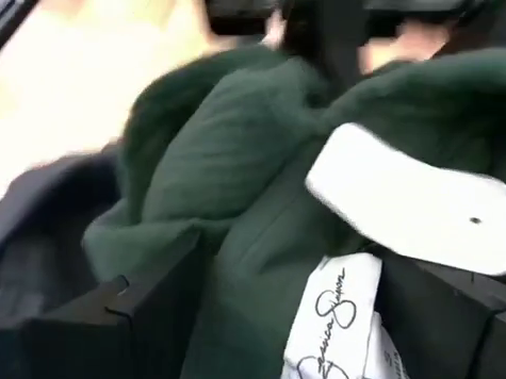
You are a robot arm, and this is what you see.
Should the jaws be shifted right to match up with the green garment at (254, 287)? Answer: No
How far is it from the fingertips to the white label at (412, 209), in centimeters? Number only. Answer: 4.0
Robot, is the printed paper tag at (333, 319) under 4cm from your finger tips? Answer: Yes
